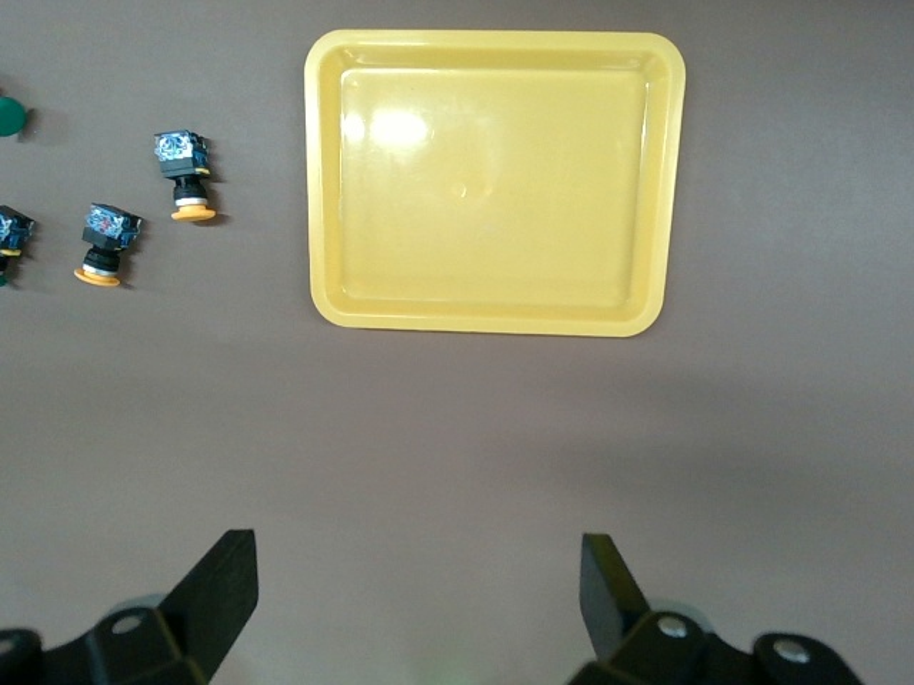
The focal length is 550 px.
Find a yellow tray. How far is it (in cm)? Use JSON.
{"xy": [493, 179], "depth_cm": 52.5}
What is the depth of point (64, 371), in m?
0.593
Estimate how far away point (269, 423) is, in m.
0.591
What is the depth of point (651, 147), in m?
0.504
